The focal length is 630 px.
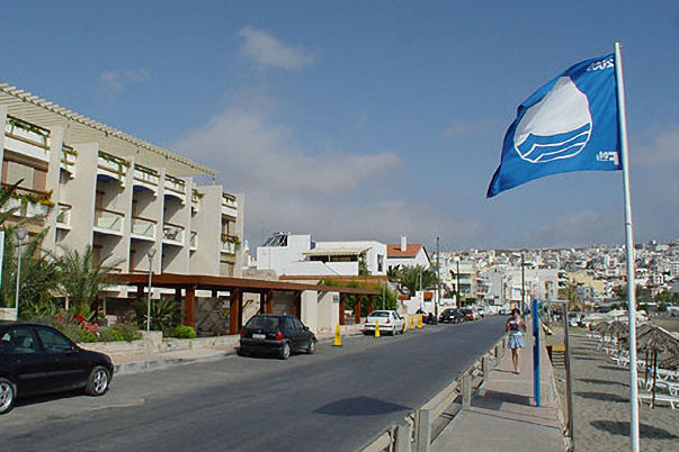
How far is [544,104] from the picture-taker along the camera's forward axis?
8545 mm

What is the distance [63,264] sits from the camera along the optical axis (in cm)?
2135

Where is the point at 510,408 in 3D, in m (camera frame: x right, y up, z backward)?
(3.35, -3.59, -12.34)

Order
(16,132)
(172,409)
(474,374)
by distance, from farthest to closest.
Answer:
1. (16,132)
2. (474,374)
3. (172,409)

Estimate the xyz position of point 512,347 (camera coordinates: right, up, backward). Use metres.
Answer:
(5.26, -3.72, -19.17)

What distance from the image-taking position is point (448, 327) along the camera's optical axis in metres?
55.2

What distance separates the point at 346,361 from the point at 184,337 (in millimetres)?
6679

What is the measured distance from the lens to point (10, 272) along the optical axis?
17.9 m

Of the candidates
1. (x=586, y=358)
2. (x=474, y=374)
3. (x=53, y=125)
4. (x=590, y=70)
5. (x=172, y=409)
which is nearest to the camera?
(x=590, y=70)

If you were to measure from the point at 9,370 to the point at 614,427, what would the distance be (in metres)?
12.6

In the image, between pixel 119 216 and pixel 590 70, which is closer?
pixel 590 70

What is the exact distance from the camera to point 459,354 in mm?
25813

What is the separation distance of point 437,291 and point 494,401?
65.0m

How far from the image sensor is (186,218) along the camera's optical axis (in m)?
35.1

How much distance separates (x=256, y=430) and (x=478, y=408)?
4.77 meters

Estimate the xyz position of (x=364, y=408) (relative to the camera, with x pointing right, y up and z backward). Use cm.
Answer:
(48, -357, -1214)

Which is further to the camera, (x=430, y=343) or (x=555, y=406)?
(x=430, y=343)

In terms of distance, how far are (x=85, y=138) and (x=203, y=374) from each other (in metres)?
19.7

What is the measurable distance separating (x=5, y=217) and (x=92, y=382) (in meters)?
10.1

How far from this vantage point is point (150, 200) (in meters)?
32.7

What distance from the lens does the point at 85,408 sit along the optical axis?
11.3 meters

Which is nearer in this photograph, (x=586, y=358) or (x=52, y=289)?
(x=52, y=289)

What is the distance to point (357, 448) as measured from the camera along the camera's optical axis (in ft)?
28.7
